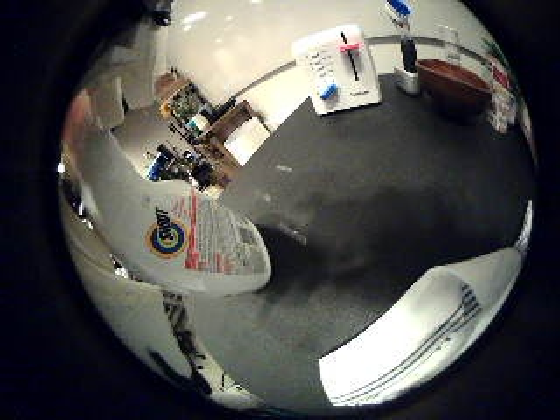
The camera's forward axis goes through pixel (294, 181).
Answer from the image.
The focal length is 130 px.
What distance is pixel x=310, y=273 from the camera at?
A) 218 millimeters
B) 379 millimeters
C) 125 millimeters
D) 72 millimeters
C
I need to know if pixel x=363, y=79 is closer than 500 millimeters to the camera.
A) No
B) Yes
B
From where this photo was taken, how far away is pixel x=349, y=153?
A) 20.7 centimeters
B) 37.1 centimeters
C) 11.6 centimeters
A
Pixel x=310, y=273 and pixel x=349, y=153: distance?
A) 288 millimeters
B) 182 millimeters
B
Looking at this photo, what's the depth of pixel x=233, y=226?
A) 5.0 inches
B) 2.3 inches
A
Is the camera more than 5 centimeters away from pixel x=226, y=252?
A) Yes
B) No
A
